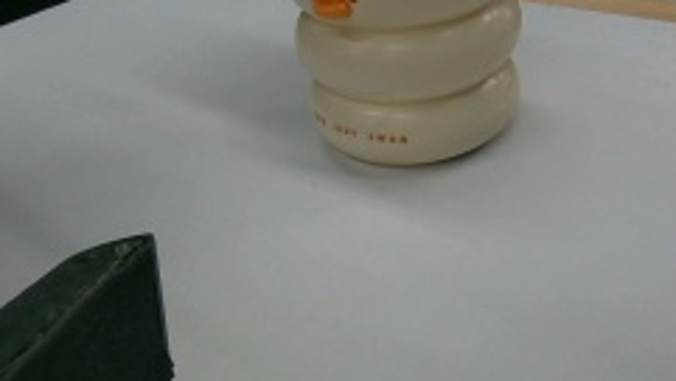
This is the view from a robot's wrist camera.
The spot at pixel column 542, row 306 is at a depth of 202 millimetres.
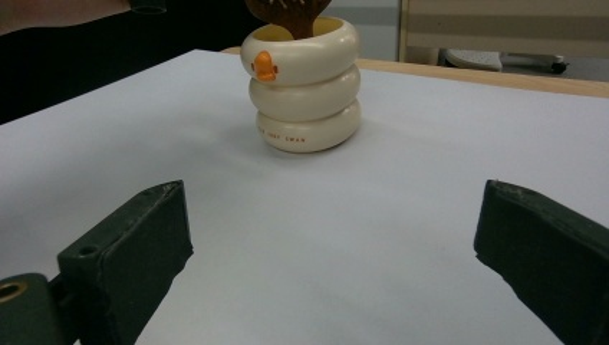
The spot at pixel column 536, row 89 is at a depth of 361 millimetres.
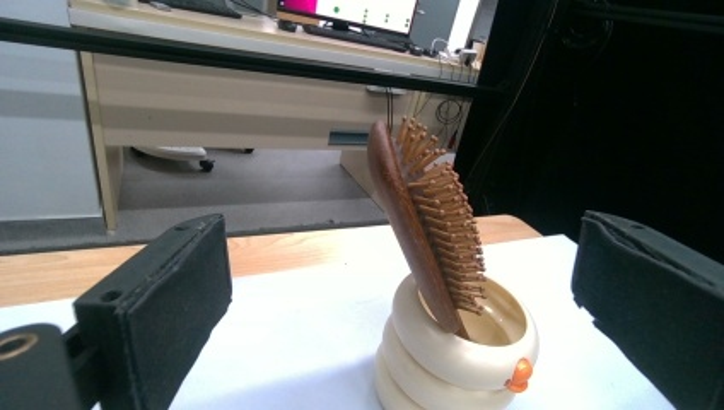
The spot at pixel column 601, row 48 is at a depth of 1260 millimetres.
